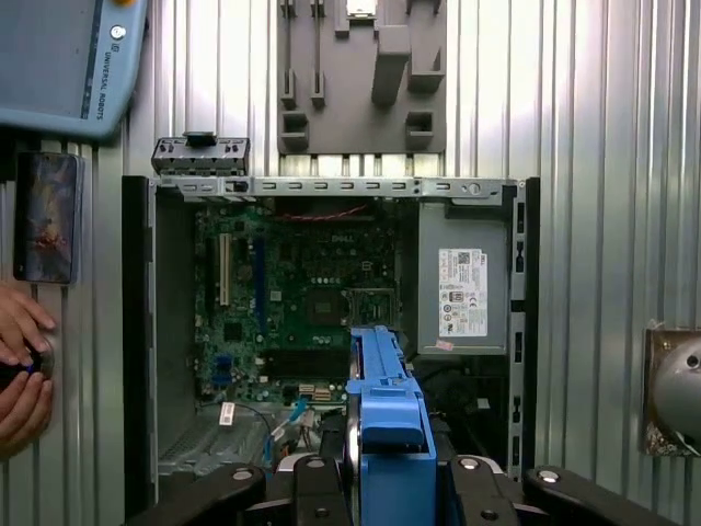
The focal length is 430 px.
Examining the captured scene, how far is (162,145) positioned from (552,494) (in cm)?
42.1

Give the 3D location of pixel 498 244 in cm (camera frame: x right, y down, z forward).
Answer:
(13.1, -2.1, 38.2)

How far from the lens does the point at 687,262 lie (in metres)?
0.54

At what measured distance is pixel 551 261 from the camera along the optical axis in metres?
0.54

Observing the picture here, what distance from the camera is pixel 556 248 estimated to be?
539 millimetres

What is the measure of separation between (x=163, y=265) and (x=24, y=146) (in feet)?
1.02

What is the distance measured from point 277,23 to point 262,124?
0.12 m

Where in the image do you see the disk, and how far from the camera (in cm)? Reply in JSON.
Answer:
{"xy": [383, 400], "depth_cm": 13.2}

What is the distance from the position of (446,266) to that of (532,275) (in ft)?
0.24

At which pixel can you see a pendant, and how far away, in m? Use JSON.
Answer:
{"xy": [60, 60], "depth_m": 0.511}

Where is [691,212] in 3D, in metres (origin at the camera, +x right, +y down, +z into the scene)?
(0.427, -0.071, 0.536)

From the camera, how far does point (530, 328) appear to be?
14.65 inches

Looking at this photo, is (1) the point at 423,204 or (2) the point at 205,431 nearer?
(1) the point at 423,204

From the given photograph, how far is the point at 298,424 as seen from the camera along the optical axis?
1.754 ft

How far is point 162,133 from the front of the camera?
54.3 cm

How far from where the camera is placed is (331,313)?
0.53 m

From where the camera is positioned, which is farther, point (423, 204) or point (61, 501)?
point (61, 501)

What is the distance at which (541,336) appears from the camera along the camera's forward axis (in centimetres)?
54.1
